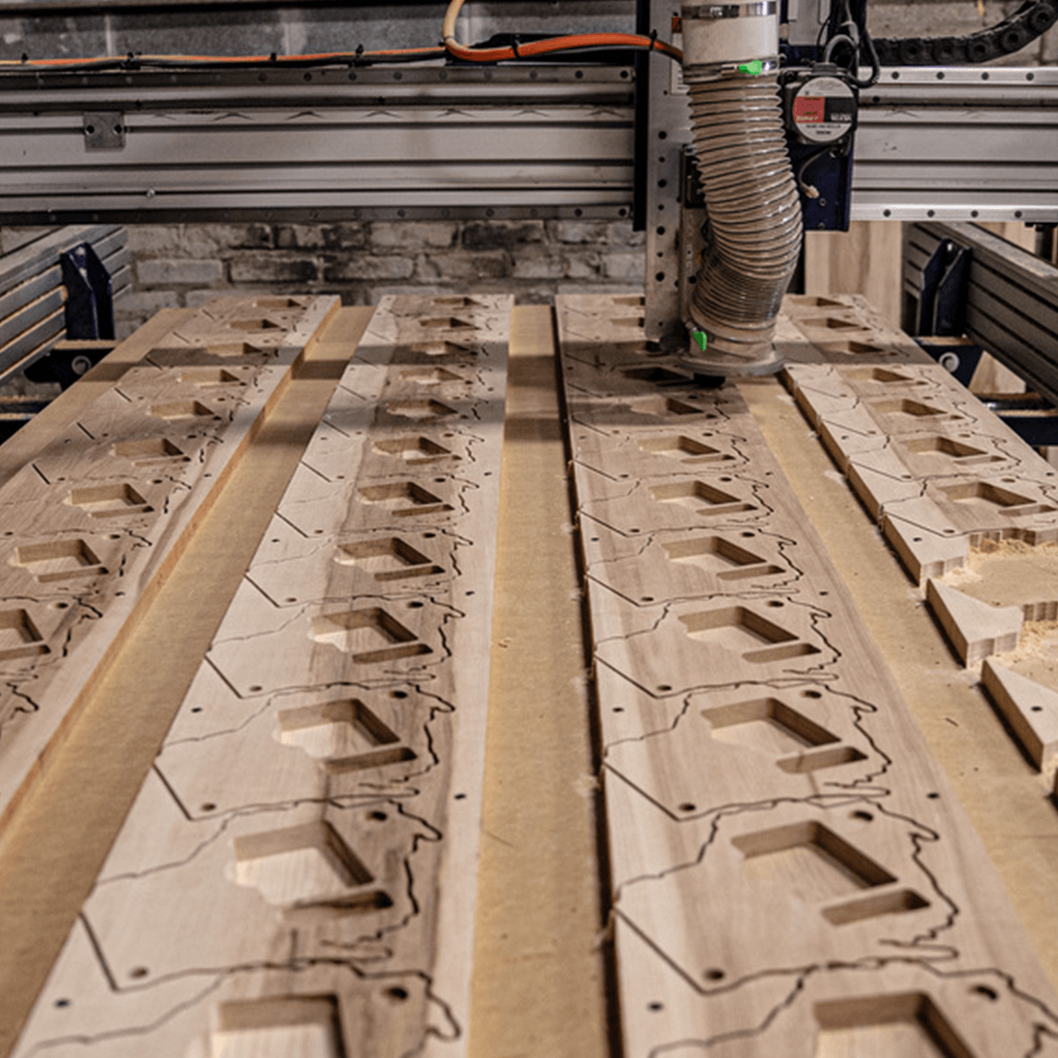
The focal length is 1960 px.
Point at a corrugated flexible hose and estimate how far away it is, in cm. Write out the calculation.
Pixel: (744, 217)
Endpoints: (740, 78), (746, 369)
Apparent size = sqrt((746 - 740)^2 + (369 - 78)^2) = 291 px
Real size ≈ 34.1 cm
Depth = focal length * real size / apparent size = 1960 * 34.1 / 291 = 229.7 cm
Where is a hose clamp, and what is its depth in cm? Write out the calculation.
Pixel: (726, 70)
Endpoints: (683, 74), (778, 65)
Apparent size = sqrt((778 - 683)^2 + (74 - 65)^2) = 95 px
Real size ≈ 10.8 cm
Depth = focal length * real size / apparent size = 1960 * 10.8 / 95 = 222.8 cm
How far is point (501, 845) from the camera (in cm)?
155.0
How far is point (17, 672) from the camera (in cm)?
172.4
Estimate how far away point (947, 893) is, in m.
1.475
